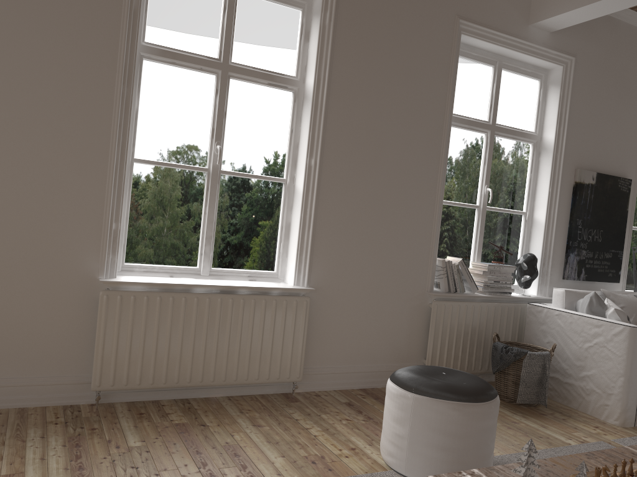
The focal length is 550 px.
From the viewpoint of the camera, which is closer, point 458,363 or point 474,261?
point 458,363

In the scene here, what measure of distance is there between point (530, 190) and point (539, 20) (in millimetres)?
1311

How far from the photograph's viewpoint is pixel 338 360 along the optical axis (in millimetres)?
3619

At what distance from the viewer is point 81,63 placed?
2.80 metres

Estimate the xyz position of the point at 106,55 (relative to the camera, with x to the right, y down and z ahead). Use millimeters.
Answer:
(-1097, -946, 2850)

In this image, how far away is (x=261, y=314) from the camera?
10.7 ft

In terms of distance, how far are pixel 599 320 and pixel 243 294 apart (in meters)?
2.32

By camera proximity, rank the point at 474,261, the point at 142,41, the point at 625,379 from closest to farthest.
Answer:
the point at 142,41, the point at 625,379, the point at 474,261

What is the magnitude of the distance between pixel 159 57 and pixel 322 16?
1030 millimetres

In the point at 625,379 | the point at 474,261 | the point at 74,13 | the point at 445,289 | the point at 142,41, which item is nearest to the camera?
the point at 74,13

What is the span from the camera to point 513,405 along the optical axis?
144 inches

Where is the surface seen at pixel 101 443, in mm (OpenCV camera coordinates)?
(-971, 915, 2463)

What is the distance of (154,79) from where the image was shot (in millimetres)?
3167

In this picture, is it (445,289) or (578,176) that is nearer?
(445,289)

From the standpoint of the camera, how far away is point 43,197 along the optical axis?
2.77 m

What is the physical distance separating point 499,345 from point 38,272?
9.37 ft

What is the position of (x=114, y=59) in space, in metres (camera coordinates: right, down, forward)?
(-1.06, -0.93, 2.87)

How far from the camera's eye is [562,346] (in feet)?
12.6

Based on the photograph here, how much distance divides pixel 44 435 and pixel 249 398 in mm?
1138

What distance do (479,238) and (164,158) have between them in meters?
2.47

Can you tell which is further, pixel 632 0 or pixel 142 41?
pixel 632 0

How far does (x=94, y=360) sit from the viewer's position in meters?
2.86

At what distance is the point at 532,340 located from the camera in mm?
4078
